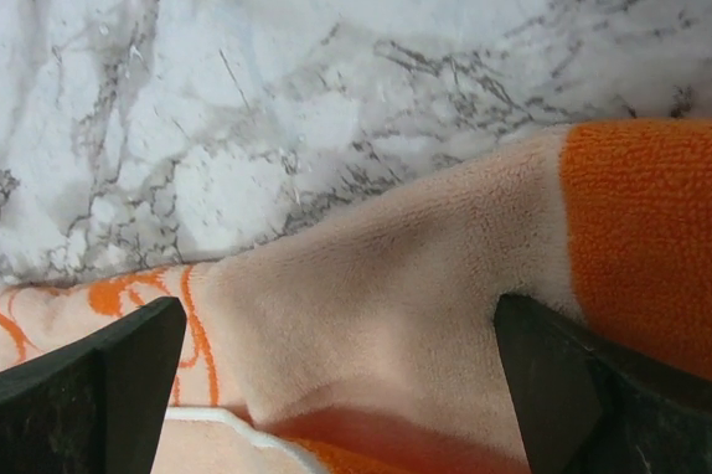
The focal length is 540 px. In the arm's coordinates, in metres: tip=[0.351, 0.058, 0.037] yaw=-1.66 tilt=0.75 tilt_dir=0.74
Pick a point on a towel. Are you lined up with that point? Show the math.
Towel: at (690, 230)
Going straight down, the gripper lands at: (376, 282)
Offset right in the image ≈ 0.077 m
Offset up in the image ≈ 0.035 m
Image right, in the arm's axes = (cos(yaw), sin(yaw)) = (cos(-1.66), sin(-1.66)) = (-0.089, -0.996)
Image up, in the arm's axes = (-sin(yaw), cos(yaw)) = (0.996, -0.089)
Move = offset right × image right + offset up × image up = 0.077 × (-0.089, -0.996) + 0.035 × (0.996, -0.089) = (0.028, -0.080) m
Goal = tip + move = (0.351, 0.058) + (0.028, -0.080) = (0.379, -0.022) m
Length of the move = √(0.028² + (-0.080)²) = 0.085 m
Lined up (within 0.02 m)? 0.085 ≥ 0.02, so no
